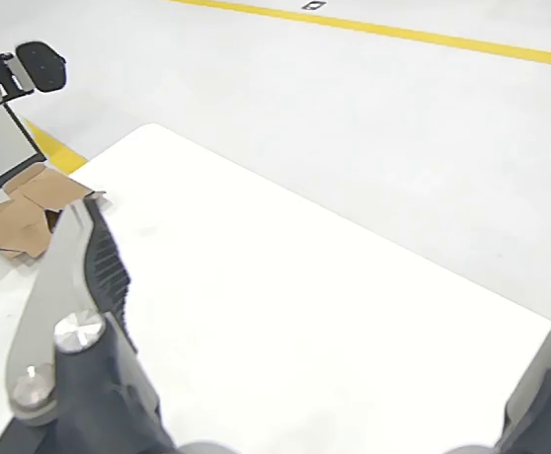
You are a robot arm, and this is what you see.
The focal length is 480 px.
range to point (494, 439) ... 0.39 meters
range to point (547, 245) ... 1.18 meters
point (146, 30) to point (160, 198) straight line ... 2.33 meters
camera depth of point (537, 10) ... 2.01 meters
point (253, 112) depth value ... 1.93 meters
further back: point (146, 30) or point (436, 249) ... point (146, 30)
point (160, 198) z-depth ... 0.73 meters
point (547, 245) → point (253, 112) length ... 1.24 meters
